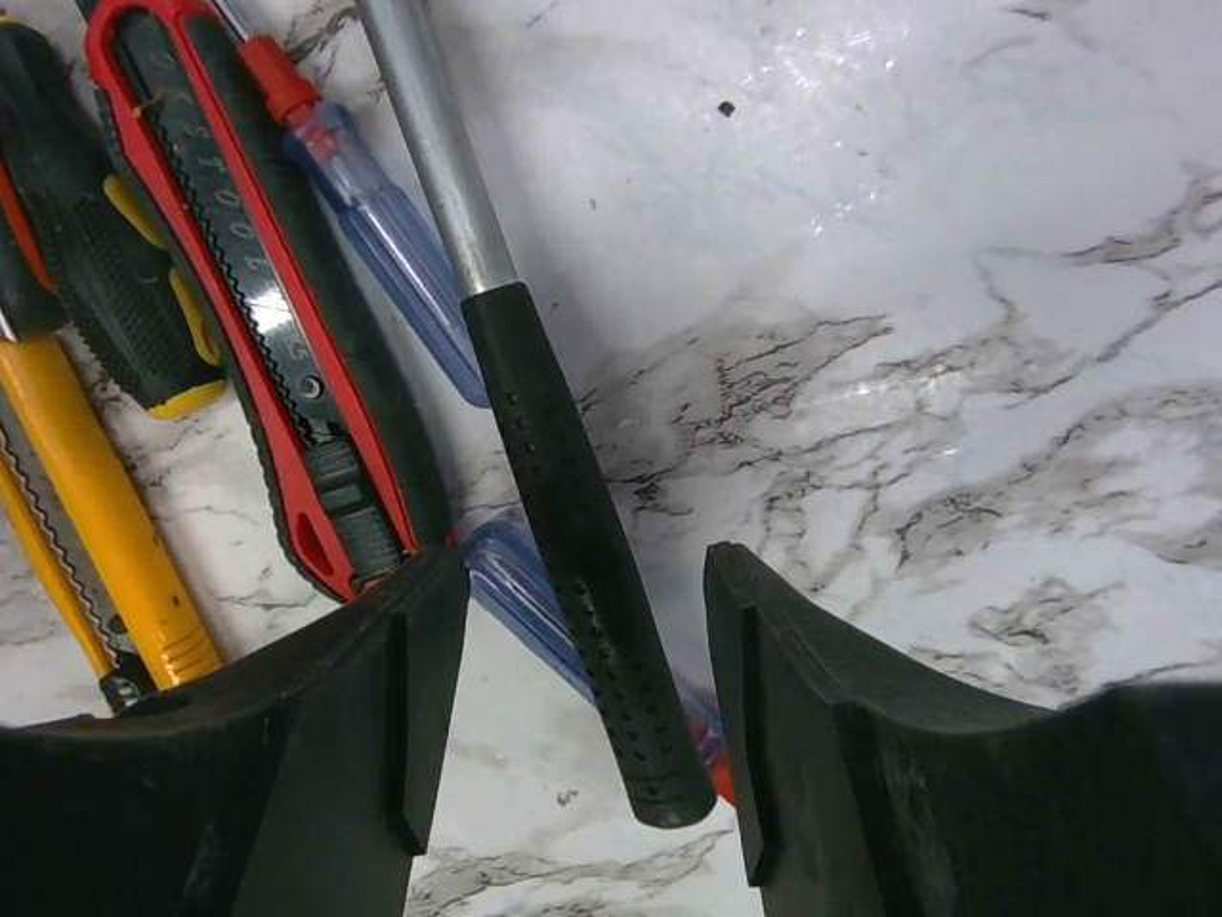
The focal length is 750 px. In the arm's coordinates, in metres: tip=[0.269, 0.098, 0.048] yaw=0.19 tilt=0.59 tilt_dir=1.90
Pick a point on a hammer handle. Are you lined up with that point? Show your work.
Hammer handle: at (564, 554)
Going straight down, the gripper lands at: (590, 546)
Error right in the image ≈ -0.005 m
Error up in the image ≈ -0.002 m
Image right, in the arm's axes = (cos(yaw), sin(yaw)) = (cos(0.19), sin(0.19)) = (0.982, 0.189)
Image up, in the arm's axes = (-sin(yaw), cos(yaw)) = (-0.189, 0.982)
Move = error right × image right + error up × image up = -0.005 × (0.982, 0.189) + (-0.002) × (-0.189, 0.982) = (-0.005, -0.003) m
Target = tip + move = (0.269, 0.098) + (-0.005, -0.003) = (0.264, 0.095) m
Distance to move = √((-0.005)² + (-0.003)²) = 0.006 m
Lined up (within 0.02 m)? 0.006 < 0.02, so yes
